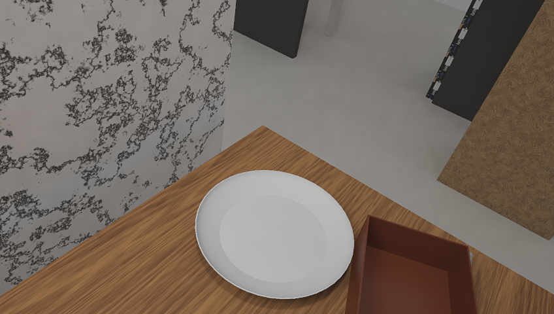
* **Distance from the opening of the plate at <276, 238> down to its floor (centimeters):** 2 cm
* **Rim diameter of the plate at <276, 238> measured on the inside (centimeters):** 23 cm
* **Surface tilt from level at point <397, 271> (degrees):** 0°
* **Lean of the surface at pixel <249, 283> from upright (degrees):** 63°
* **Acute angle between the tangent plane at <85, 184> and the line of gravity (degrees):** 0°
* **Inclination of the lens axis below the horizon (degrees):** 40°
